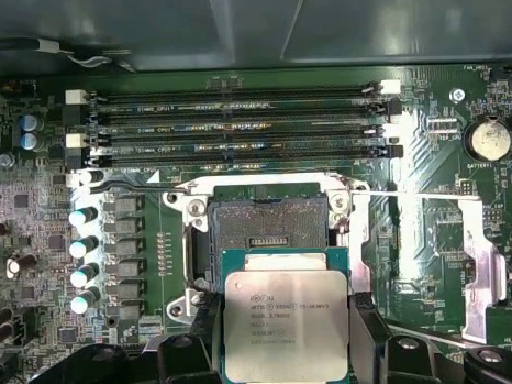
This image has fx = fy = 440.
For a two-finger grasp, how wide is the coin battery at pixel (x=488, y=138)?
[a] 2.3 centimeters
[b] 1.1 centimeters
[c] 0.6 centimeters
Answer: a
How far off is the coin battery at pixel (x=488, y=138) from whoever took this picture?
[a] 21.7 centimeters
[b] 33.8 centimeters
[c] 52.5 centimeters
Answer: a
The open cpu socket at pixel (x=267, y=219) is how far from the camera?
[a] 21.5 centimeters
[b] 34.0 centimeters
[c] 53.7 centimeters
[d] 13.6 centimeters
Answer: a
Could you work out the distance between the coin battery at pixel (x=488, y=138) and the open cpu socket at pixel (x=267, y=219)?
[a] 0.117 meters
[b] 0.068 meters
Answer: a
